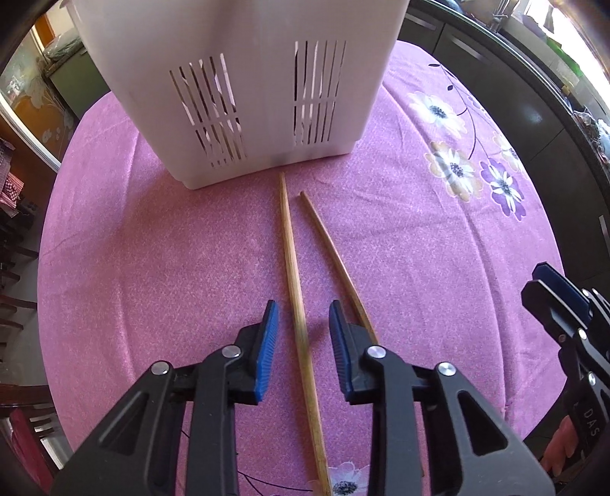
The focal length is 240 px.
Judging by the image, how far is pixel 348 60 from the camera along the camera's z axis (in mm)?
82

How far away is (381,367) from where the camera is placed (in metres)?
0.069

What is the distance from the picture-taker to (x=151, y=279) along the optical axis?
0.441 ft

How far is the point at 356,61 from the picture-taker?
0.273 feet

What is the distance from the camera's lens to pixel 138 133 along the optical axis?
0.576 ft

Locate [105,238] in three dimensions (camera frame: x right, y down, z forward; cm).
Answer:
(-16.1, -1.0, 14.2)

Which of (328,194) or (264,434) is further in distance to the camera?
(328,194)

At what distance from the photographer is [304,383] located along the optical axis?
0.391 ft

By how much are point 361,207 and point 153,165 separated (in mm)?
174

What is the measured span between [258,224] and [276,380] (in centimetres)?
9.6

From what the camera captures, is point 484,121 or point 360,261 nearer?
point 360,261

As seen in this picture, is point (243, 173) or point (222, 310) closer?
point (222, 310)

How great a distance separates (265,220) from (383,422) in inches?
5.05

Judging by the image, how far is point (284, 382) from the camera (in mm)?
120

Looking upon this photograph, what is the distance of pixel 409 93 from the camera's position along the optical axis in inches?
7.90

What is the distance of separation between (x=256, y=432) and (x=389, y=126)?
256 mm

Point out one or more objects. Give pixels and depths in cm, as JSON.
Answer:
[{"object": "white slotted utensil holder", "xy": [248, 95], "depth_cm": 9.2}]

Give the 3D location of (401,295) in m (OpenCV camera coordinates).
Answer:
(0.062, 0.028, 0.136)
